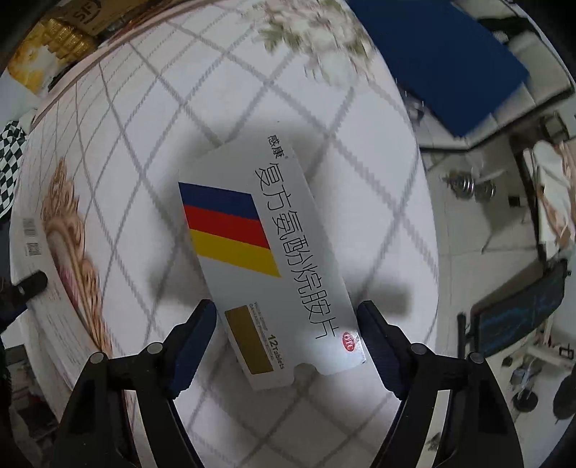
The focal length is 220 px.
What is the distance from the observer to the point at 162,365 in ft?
0.21

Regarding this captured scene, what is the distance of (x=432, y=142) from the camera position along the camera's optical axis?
389 mm

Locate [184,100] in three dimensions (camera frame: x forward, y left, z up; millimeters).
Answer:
(115, 68, 97)

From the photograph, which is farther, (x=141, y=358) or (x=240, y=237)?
(x=240, y=237)

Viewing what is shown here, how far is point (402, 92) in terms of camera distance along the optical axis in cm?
37.1

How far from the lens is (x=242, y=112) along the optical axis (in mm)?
111

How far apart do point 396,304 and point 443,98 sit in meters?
0.49

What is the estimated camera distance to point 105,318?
11.7 centimetres

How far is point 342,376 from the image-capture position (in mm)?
105

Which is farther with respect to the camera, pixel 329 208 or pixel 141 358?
pixel 329 208

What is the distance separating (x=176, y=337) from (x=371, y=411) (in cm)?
12.2

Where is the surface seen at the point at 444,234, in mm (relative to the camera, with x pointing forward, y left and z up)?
(788, -685, 44)

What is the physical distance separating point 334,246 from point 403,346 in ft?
0.19

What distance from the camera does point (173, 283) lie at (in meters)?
0.11

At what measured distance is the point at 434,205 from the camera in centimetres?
79.2

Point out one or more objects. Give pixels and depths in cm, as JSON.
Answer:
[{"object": "tablet box", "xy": [262, 260], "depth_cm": 11.0}]

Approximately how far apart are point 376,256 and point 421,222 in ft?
0.11

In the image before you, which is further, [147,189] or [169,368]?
[147,189]
